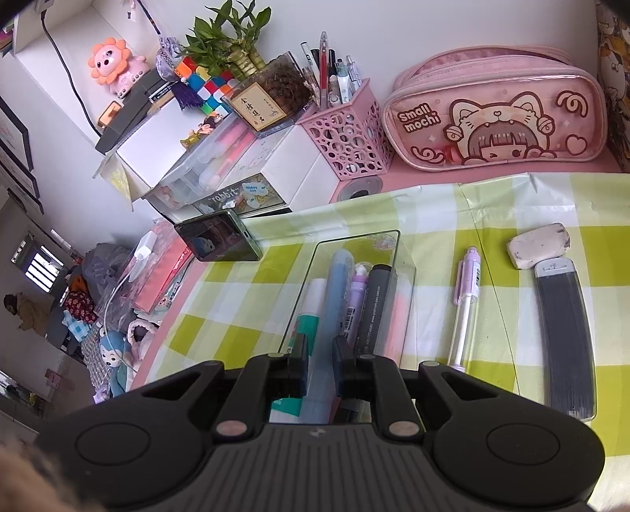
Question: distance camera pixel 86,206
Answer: ~105.3 cm

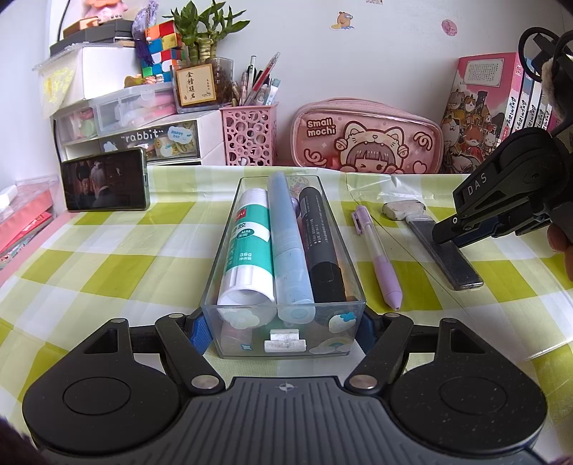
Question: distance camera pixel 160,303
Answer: ~16.5 cm

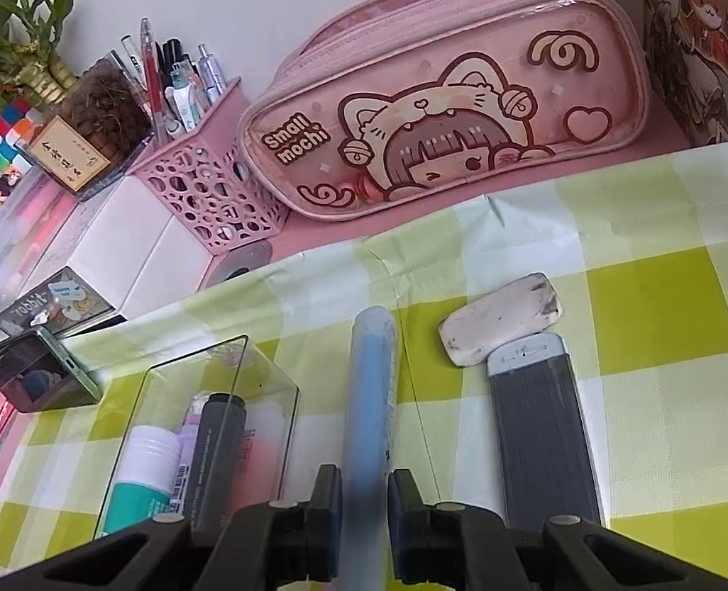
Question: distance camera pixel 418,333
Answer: ~23.7 cm

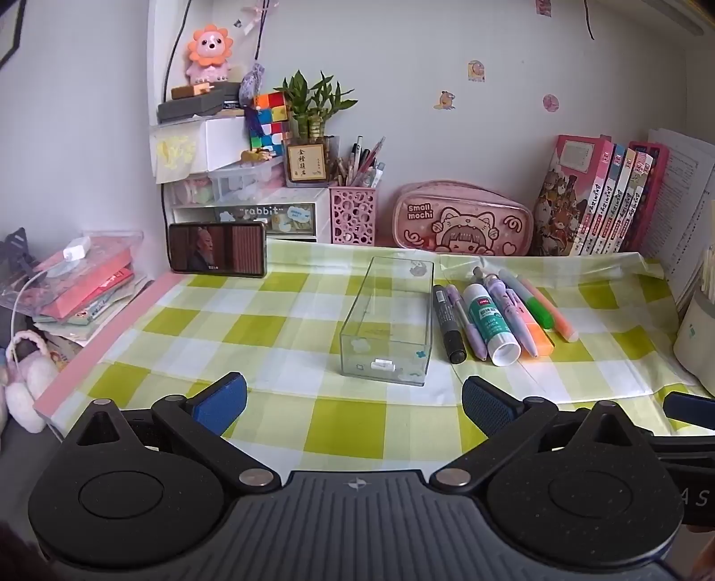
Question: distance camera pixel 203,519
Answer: ~4.5 cm

